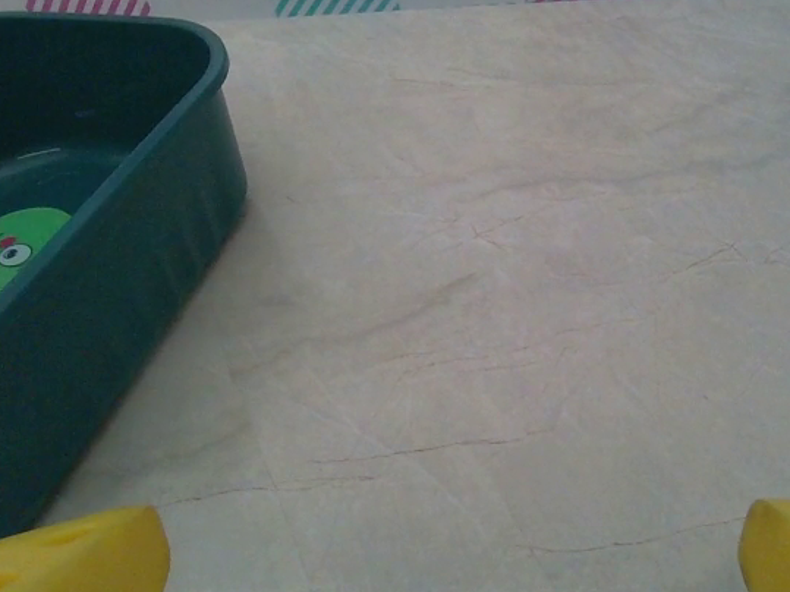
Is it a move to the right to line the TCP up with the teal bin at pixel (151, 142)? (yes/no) no
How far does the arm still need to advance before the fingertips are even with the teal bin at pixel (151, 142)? 0.107 metres
